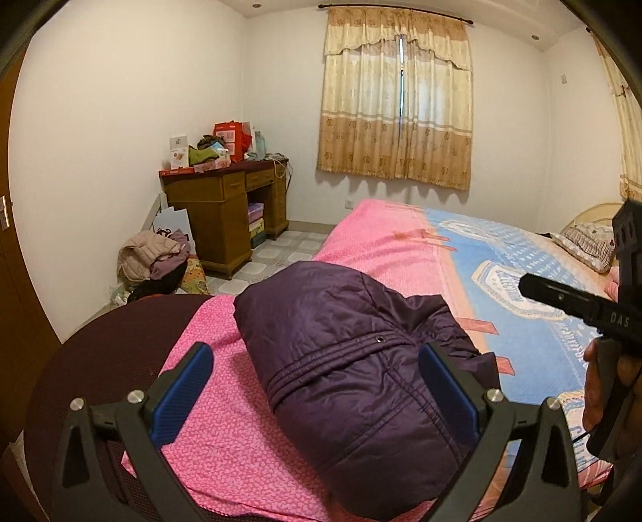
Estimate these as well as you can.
Do you have the bed in sight? Answer in JSON.
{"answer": true}
